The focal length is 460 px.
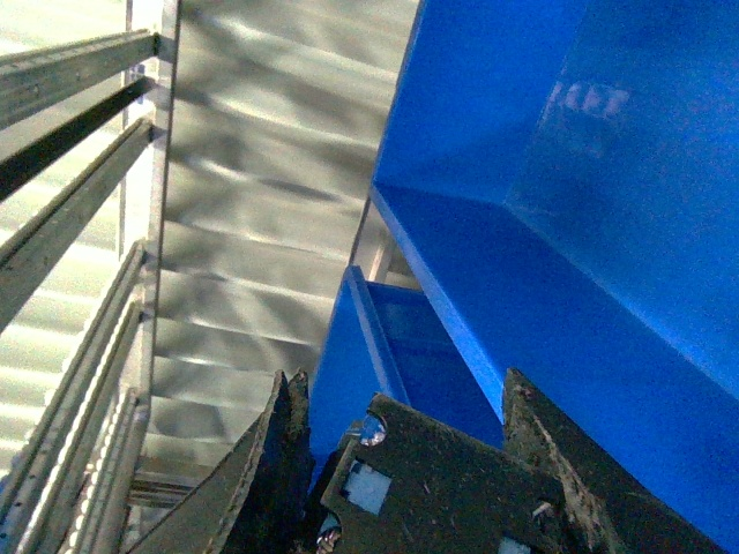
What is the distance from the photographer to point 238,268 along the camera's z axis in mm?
1069

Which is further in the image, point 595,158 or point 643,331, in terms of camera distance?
point 595,158

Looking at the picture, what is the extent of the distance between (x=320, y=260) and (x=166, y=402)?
0.592 m

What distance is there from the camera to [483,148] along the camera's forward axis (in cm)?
47.9

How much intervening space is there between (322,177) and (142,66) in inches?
15.08

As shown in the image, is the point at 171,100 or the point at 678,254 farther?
the point at 171,100

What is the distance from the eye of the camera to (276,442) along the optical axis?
0.234ft

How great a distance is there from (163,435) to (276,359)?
0.418 meters

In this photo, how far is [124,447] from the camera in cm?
105.3

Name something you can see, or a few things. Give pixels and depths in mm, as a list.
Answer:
- box wall [554,173]: 452 mm

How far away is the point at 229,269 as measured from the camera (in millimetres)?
1068

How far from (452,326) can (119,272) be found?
2.588 ft

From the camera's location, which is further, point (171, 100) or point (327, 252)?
point (327, 252)

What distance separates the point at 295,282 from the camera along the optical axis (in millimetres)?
1104

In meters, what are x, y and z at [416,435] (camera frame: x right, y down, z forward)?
(0.008, 0.025, 0.076)

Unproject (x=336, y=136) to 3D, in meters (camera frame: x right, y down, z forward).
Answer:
(-0.069, -0.300, 0.949)

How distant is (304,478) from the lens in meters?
0.081

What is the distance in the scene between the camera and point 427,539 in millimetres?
64
